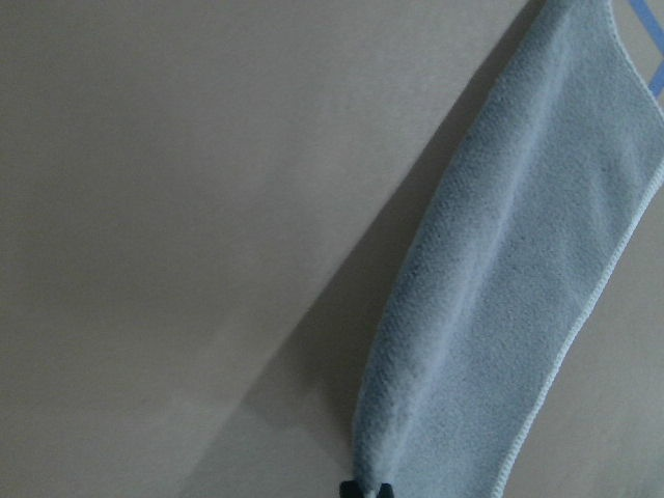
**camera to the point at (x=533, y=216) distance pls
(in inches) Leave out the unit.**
9.1

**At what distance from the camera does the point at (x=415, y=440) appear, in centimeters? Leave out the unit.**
20.2

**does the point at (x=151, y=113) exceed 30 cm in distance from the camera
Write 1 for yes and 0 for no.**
0

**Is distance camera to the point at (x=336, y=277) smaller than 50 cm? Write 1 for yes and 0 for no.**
1

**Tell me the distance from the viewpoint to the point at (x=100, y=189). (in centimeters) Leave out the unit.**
15.7

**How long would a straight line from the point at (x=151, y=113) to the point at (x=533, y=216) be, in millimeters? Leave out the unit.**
174

